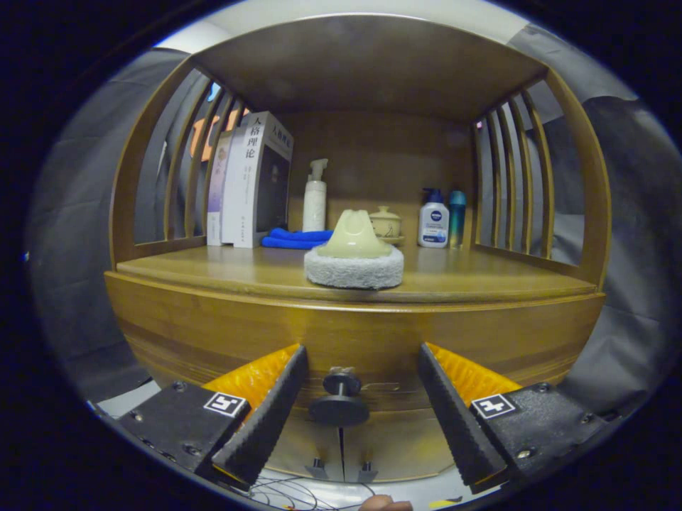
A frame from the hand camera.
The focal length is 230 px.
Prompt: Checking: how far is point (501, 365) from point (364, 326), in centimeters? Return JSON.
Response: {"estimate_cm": 12.6}

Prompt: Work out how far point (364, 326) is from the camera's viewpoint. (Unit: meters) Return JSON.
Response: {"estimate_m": 0.135}

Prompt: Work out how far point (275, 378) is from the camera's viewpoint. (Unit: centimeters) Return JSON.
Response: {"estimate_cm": 9.9}

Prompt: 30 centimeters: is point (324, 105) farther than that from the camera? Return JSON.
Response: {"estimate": true}

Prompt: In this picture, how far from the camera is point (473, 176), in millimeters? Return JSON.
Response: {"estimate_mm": 426}

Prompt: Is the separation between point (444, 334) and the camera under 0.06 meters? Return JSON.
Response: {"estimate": false}

